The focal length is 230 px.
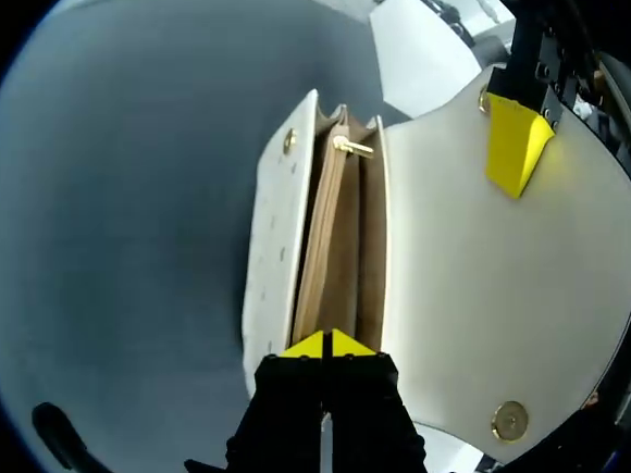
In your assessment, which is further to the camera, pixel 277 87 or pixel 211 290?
pixel 277 87

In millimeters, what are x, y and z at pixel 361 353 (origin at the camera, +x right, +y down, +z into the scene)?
(18, 47, 83)

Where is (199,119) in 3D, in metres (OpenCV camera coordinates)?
(-0.126, -0.128, 0.205)

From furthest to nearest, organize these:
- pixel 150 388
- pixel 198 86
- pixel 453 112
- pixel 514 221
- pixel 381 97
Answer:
pixel 381 97 → pixel 198 86 → pixel 150 388 → pixel 453 112 → pixel 514 221

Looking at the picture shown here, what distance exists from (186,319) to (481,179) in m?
0.248

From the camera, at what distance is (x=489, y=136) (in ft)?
0.264

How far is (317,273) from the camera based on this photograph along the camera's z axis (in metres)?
0.108

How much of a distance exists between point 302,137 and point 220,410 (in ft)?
0.876

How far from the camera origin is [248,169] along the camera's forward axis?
229 millimetres

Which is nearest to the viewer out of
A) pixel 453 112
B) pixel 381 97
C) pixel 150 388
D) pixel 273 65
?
pixel 453 112

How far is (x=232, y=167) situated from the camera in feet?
0.725

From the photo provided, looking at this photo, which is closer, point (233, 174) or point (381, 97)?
point (233, 174)

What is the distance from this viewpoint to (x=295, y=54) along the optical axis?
0.272m

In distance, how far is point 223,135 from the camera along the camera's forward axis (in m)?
0.217

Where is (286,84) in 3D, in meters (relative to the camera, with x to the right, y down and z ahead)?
(-0.041, -0.204, 0.260)

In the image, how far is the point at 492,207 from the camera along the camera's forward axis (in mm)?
87

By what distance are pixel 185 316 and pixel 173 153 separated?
0.160 meters

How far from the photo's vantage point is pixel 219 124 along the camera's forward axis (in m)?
0.216

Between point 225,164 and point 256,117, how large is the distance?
0.070 metres

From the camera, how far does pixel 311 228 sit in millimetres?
111

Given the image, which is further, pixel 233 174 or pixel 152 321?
pixel 233 174

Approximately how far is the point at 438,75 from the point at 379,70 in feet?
0.467

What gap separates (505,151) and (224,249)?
0.225 m
